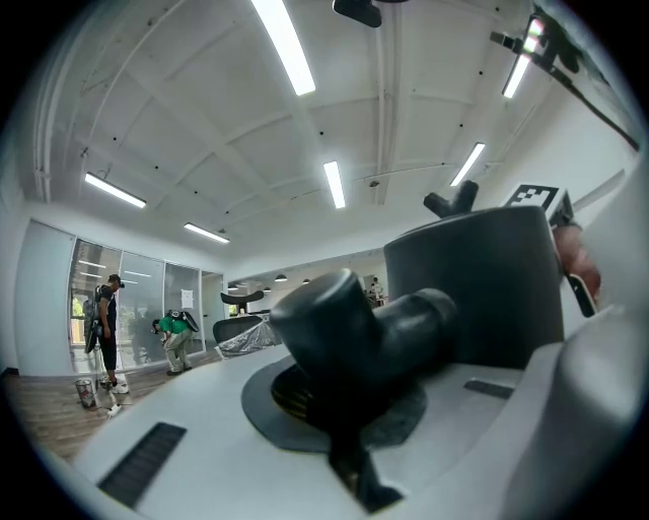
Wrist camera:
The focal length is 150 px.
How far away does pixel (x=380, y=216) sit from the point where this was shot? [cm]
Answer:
399.0 centimeters.
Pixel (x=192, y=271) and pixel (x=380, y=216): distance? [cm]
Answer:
Somewhere around 560.2 centimeters.
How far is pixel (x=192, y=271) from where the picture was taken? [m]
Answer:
The camera is 3.592 meters from pixel (x=192, y=271).
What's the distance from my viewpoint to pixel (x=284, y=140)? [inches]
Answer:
It's 89.5 inches away.
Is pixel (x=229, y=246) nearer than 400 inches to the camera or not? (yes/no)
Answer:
Yes.
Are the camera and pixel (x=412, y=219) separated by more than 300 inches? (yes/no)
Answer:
No.
